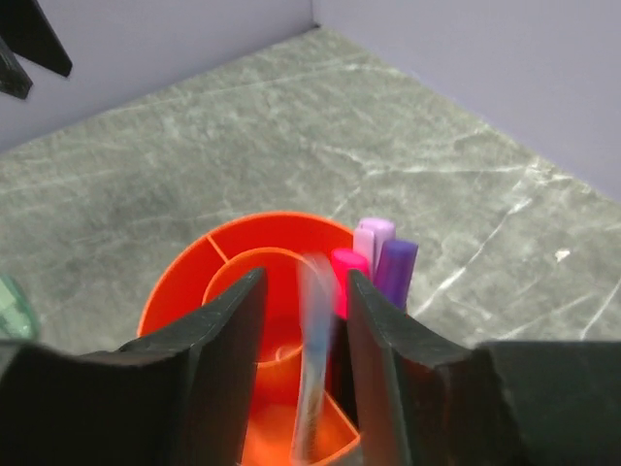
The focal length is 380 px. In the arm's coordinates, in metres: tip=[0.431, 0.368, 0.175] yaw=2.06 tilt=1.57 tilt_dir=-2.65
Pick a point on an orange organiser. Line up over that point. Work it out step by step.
Orange organiser: at (270, 240)
Going straight down, the gripper lands at: (329, 399)
Gap right in the image ≈ -0.035 m
Gap up in the image ≈ 0.080 m
Image right, in the arm's axes = (cos(yaw), sin(yaw)) = (cos(2.06), sin(2.06)) = (-0.470, 0.883)
Image up, in the arm's axes = (-sin(yaw), cos(yaw)) = (-0.883, -0.470)
Move = gap right * image right + gap up * image up = -0.035 * (-0.470, 0.883) + 0.080 * (-0.883, -0.470) = (-0.054, -0.069) m
New position = tip + move = (0.431, 0.368) + (-0.054, -0.069) = (0.377, 0.299) m
Distance to move = sqrt((-0.054)^2 + (-0.069)^2) = 0.088 m
Already lined up (within 0.02 m)? 0.088 >= 0.02, so no
